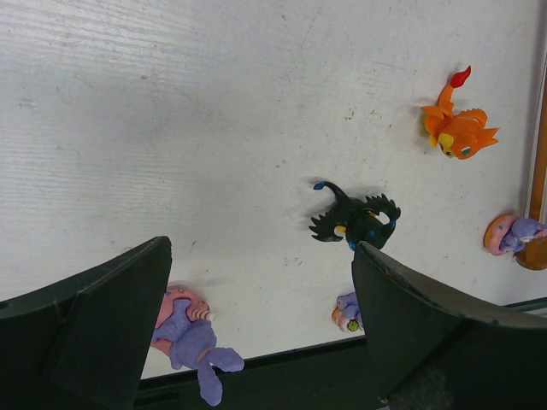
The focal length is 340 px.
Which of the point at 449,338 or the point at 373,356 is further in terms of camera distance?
the point at 373,356

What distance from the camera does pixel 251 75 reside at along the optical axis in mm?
256

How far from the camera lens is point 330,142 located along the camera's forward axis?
12.08 inches

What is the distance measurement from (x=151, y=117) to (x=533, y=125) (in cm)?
45.9

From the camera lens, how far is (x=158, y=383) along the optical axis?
0.328 meters

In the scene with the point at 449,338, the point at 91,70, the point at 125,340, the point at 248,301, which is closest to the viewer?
the point at 449,338

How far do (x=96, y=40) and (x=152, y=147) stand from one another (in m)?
0.074

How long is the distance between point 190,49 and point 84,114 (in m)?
0.083

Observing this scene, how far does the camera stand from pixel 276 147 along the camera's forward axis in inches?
11.28

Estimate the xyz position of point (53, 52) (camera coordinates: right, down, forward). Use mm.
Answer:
(-133, -95, 202)

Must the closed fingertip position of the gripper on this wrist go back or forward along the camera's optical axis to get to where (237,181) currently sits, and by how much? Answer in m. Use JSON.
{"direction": "forward", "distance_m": 0.133}

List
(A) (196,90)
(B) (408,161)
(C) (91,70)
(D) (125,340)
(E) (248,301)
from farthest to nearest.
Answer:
(B) (408,161) > (E) (248,301) > (A) (196,90) > (C) (91,70) > (D) (125,340)

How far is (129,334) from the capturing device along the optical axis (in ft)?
0.355

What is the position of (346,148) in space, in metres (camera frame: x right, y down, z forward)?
(0.070, -0.057, 0.317)

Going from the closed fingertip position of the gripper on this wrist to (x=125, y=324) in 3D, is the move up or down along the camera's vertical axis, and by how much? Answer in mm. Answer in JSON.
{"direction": "down", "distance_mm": 19}

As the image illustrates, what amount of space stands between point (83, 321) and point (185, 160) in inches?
7.42

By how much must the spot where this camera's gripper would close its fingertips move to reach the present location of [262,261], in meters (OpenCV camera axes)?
(-0.004, 0.034, 0.175)

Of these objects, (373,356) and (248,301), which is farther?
(248,301)

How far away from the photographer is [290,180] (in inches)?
11.96

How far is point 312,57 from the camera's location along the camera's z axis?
0.271 m

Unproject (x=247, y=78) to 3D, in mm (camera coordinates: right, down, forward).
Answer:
(-19, -100, 256)

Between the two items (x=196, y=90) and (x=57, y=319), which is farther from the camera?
(x=196, y=90)

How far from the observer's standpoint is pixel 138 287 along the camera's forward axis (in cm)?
11.5

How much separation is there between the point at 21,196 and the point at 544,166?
550mm

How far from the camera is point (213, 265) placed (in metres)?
0.302

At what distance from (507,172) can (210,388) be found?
44.1cm

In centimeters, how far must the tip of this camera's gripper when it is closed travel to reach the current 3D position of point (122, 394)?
7.4
